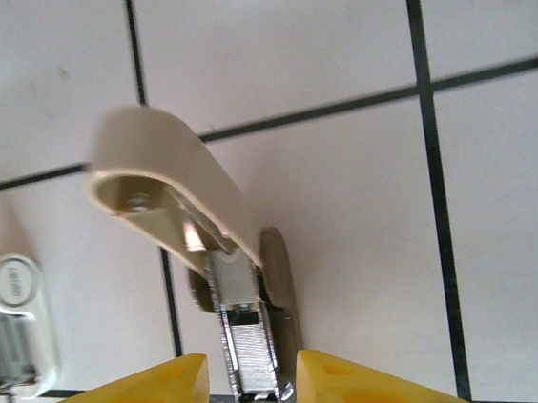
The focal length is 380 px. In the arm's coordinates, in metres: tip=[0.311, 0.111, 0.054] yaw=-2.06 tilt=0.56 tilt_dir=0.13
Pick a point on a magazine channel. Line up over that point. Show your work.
Magazine channel: pixel (248, 348)
Going straight down, the gripper lands at: (283, 336)
Offset right in the image ≈ -0.011 m
Offset up in the image ≈ -0.003 m
Image right, in the arm's axes = (cos(yaw), sin(yaw)) = (cos(-2.06), sin(-2.06)) = (-0.470, -0.883)
Image up, in the arm's axes = (-sin(yaw), cos(yaw)) = (0.883, -0.470)
Move = offset right × image right + offset up × image up = -0.011 × (-0.470, -0.883) + (-0.003) × (0.883, -0.470) = (0.003, 0.011) m
Goal = tip + move = (0.311, 0.111) + (0.003, 0.011) = (0.314, 0.122) m
Length of the move = √(0.003² + 0.011²) = 0.011 m
Lined up before the move (within 0.02 m)? 0.011 < 0.02, so yes
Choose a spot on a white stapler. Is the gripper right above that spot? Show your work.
White stapler: pixel (10, 325)
Going straight down, the gripper lands at: (283, 336)
Offset right in the image ≈ -0.120 m
Offset up in the image ≈ -0.005 m (measured in the arm's xy plane; from this camera angle, the point appears above the landing spot)
Image right, in the arm's axes = (cos(yaw), sin(yaw)) = (cos(-2.06), sin(-2.06)) = (-0.470, -0.883)
Image up, in the arm's axes = (-sin(yaw), cos(yaw)) = (0.883, -0.470)
Move = offset right × image right + offset up × image up = -0.120 × (-0.470, -0.883) + (-0.005) × (0.883, -0.470) = (0.052, 0.108) m
Goal = tip + move = (0.311, 0.111) + (0.052, 0.108) = (0.363, 0.219) m
Length of the move = √(0.052² + 0.108²) = 0.120 m
Lined up (within 0.02 m)? 0.120 ≥ 0.02, so no
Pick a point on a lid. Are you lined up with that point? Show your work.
Lid: pixel (143, 153)
Going straight down, the gripper lands at: (283, 336)
Offset right in the image ≈ -0.011 m
Offset up in the image ≈ 0.050 m
Image right, in the arm's axes = (cos(yaw), sin(yaw)) = (cos(-2.06), sin(-2.06)) = (-0.470, -0.883)
Image up, in the arm's axes = (-sin(yaw), cos(yaw)) = (0.883, -0.470)
Move = offset right × image right + offset up × image up = -0.011 × (-0.470, -0.883) + 0.050 × (0.883, -0.470) = (0.049, -0.014) m
Goal = tip + move = (0.311, 0.111) + (0.049, -0.014) = (0.360, 0.097) m
Length of the move = √(0.049² + (-0.014)²) = 0.051 m
Lined up (within 0.02 m)? 0.051 ≥ 0.02, so no
